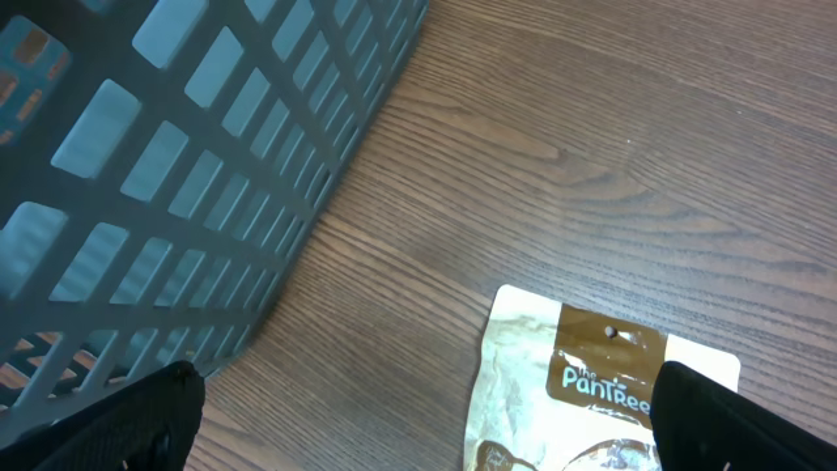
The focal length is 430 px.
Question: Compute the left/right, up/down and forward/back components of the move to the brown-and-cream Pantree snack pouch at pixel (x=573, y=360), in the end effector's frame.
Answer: Right 9.6 cm, down 11.4 cm, forward 13.3 cm

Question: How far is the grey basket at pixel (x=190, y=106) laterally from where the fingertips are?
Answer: Left 7.5 cm

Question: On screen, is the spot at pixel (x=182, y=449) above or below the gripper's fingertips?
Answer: Below

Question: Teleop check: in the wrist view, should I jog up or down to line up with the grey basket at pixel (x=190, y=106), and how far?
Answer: Up 5.0 cm

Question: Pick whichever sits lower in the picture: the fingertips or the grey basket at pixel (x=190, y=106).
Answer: The fingertips

